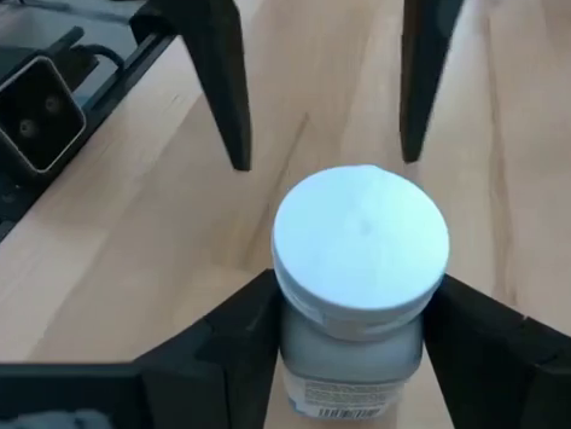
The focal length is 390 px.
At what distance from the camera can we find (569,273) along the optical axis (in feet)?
0.568

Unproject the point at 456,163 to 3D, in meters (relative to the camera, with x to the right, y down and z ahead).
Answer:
(0.097, -0.029, 0.215)

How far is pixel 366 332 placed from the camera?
0.080m

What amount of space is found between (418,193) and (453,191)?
0.128 metres

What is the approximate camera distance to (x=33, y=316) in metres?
0.163

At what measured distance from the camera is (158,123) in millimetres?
235

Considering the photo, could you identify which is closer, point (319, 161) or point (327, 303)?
point (327, 303)

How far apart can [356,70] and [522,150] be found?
0.391 feet

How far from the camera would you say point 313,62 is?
27.6 cm

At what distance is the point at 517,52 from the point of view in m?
0.288

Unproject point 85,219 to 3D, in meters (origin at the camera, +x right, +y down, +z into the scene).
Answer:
(-0.096, 0.002, 0.193)

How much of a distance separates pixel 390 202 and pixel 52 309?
0.148m

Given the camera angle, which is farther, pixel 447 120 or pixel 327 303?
pixel 447 120

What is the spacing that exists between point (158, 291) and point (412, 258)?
123 millimetres

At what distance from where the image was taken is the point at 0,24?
1.806 m

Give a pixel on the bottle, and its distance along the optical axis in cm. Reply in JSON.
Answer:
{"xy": [359, 268], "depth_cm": 7.8}

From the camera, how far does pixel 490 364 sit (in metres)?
0.067

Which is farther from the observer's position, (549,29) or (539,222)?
(549,29)
